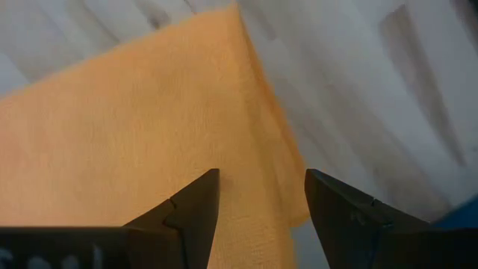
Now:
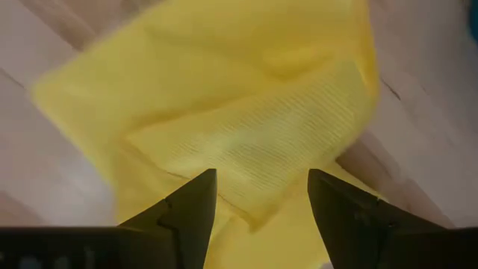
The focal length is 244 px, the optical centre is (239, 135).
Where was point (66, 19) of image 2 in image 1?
out of view
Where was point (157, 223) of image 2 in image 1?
on the gripper
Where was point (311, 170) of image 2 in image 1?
on the gripper
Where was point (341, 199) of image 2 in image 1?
on the gripper
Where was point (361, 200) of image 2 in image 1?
on the gripper
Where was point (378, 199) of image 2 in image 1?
on the gripper
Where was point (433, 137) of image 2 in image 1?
out of view
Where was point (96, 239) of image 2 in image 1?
on the gripper
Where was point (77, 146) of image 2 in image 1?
out of view
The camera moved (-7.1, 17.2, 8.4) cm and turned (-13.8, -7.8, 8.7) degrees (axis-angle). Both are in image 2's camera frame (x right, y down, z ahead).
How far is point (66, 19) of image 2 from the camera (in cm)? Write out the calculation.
Match in image 1: out of view, so can't triangulate
Estimated depth ≈ 13.4 cm
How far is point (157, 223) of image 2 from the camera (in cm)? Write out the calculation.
Match in image 1: it moves with the camera, so can't triangulate
Estimated depth ≈ 5.9 cm
